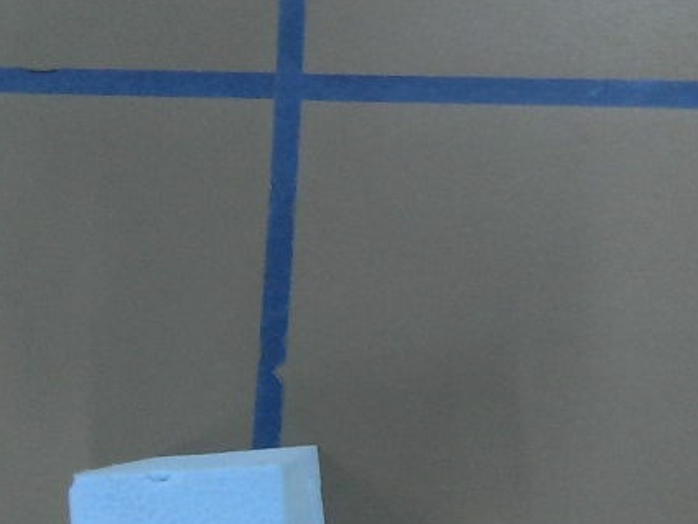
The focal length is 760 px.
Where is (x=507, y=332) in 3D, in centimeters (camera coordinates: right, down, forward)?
(5.3, 2.3, 24.9)

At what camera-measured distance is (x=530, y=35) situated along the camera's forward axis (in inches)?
10.36

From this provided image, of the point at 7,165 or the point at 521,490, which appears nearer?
the point at 521,490

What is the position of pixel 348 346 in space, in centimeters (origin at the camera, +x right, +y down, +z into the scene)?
(0.0, 2.8, 25.2)

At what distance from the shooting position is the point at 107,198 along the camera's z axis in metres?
0.266

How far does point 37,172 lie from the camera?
10.60 inches

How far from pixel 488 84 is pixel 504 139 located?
0.020 m

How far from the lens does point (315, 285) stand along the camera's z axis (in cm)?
25.6

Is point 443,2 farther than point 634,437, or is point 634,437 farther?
point 443,2

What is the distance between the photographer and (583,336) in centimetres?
24.7

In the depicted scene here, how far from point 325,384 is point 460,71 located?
11.6 centimetres

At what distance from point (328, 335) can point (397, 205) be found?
50 mm

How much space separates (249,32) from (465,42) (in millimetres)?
75

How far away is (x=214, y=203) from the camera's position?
26.3cm

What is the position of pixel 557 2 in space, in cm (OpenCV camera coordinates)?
(7.1, -8.9, 26.4)

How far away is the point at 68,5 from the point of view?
0.913 ft

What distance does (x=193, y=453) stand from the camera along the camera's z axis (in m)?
0.250

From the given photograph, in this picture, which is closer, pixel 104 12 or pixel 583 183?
pixel 583 183

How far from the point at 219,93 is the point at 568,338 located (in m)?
0.146

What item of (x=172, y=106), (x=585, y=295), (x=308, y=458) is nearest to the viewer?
(x=308, y=458)

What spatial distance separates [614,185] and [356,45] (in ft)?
0.329

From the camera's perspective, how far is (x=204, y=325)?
25.7 cm

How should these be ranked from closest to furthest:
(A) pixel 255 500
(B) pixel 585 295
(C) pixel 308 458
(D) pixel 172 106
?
(A) pixel 255 500 < (C) pixel 308 458 < (B) pixel 585 295 < (D) pixel 172 106
